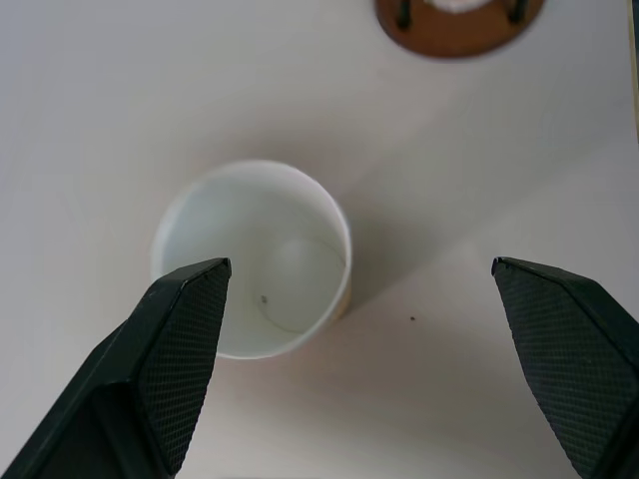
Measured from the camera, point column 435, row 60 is 244 mm away.
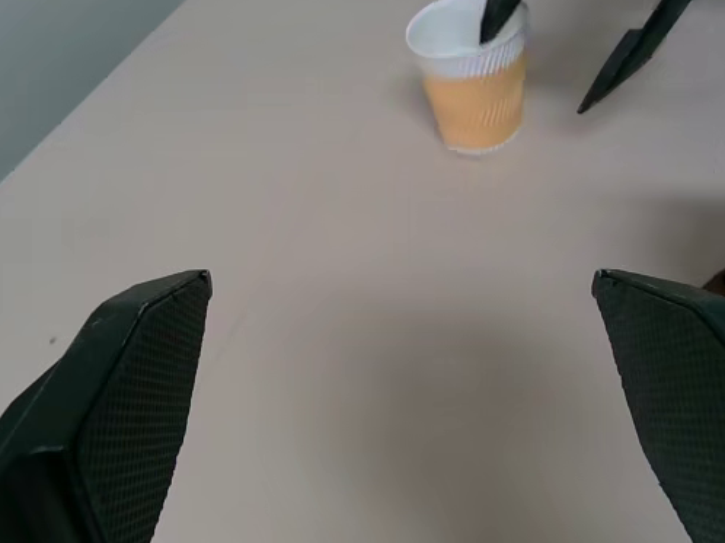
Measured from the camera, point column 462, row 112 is 368 mm away.
